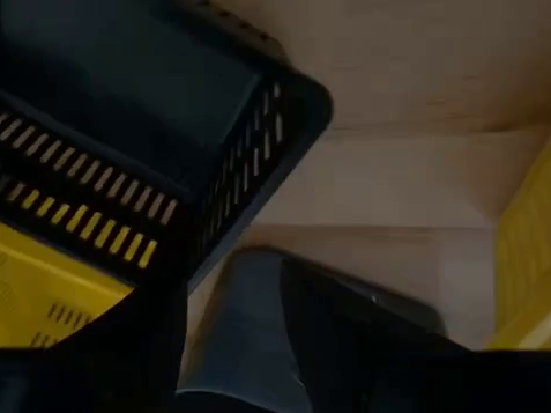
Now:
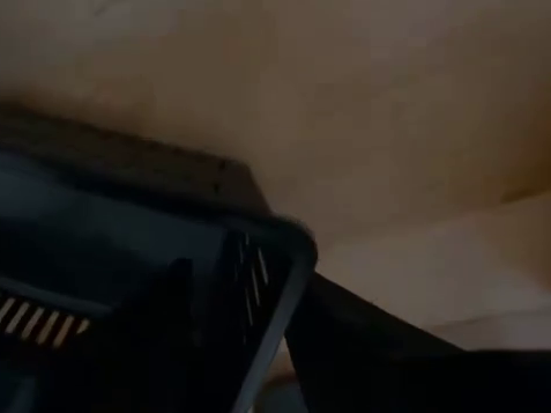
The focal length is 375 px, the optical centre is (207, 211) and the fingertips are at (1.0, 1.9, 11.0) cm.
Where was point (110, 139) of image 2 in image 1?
out of view
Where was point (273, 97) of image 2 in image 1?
out of view
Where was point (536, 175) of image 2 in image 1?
[519, 113]
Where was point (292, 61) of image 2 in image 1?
out of view
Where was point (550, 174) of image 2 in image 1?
[532, 114]
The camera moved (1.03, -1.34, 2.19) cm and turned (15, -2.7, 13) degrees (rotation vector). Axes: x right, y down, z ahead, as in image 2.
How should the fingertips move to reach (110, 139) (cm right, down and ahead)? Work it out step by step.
Match in image 1: out of view, so can't triangulate
Estimated depth ≈ 10.9 cm
Right of the camera = (x - centre x) × depth / focal length = (110 - 207) × 10.9 / 375 = -2.8 cm
Down from the camera = (y - centre y) × depth / focal length = (139 - 211) × 10.9 / 375 = -2.1 cm
Offset = (right, down, depth) - fingertips = (-2.8, -2.1, 10.9) - (1.0, 1.9, 11.0) = (-3.8, -4.0, -0.1) cm
Would the fingertips close on that exact spot? no
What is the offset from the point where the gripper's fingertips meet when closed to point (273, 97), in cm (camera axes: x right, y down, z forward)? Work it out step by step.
Match in image 1: out of view, so can't triangulate
Estimated depth ≈ 10.9 cm
Right of the camera = (x - centre x) × depth / focal length = (273 - 207) × 10.9 / 375 = 1.9 cm
Down from the camera = (y - centre y) × depth / focal length = (97 - 211) × 10.9 / 375 = -3.3 cm
Offset = (right, down, depth) - fingertips = (1.9, -3.3, 10.9) - (1.0, 1.9, 11.0) = (0.9, -5.2, -0.1) cm
Would the fingertips close on that exact spot? no
